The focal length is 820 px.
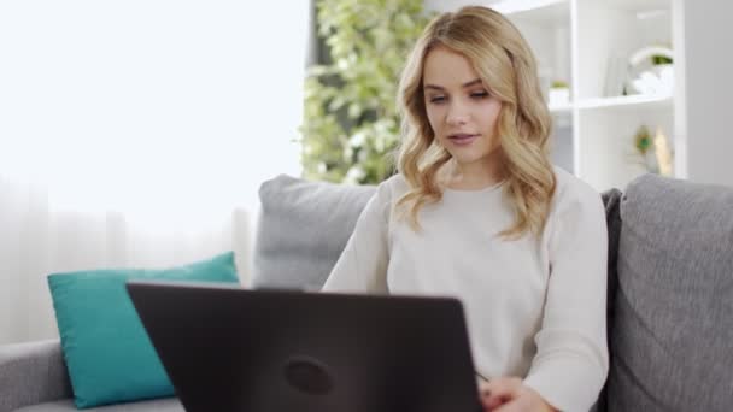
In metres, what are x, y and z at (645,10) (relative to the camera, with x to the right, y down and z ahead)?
(1.00, -0.70, 2.92)

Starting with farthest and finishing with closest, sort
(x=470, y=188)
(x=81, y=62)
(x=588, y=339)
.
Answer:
(x=81, y=62) → (x=470, y=188) → (x=588, y=339)

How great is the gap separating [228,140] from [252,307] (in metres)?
2.38

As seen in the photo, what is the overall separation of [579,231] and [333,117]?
2210 mm

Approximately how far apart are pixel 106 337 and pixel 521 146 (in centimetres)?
119

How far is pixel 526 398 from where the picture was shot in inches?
47.3

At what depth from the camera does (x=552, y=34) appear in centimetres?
319

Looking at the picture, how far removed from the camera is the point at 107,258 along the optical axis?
293 cm

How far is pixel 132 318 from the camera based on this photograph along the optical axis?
2115 mm

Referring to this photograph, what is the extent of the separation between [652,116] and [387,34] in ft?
3.67

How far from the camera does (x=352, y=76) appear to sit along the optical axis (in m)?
3.43

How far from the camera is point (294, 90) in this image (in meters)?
3.50

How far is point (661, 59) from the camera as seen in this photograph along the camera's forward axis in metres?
2.73

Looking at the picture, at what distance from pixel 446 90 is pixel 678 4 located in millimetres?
1351

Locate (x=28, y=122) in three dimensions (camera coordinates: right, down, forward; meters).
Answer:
(-1.12, -0.28, 2.70)

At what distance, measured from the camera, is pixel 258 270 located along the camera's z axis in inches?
92.7

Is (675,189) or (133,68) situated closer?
(675,189)

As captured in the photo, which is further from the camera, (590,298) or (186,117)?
(186,117)

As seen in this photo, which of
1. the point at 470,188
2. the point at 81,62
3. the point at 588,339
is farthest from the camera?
the point at 81,62

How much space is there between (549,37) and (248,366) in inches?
98.3

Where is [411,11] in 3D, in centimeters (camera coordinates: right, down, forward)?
(19, -84, 351)

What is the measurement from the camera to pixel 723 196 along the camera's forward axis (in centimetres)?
136

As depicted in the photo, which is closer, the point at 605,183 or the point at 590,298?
the point at 590,298
